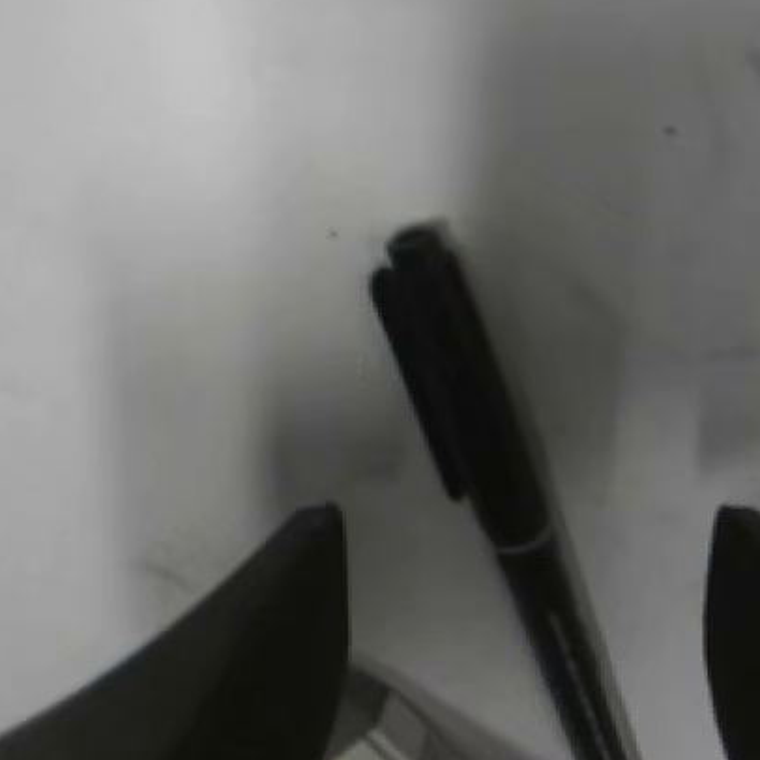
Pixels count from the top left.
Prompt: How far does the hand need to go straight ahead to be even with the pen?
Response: 2.5 cm

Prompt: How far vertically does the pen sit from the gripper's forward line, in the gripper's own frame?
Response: 3.1 cm up

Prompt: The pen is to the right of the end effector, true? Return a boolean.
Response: false

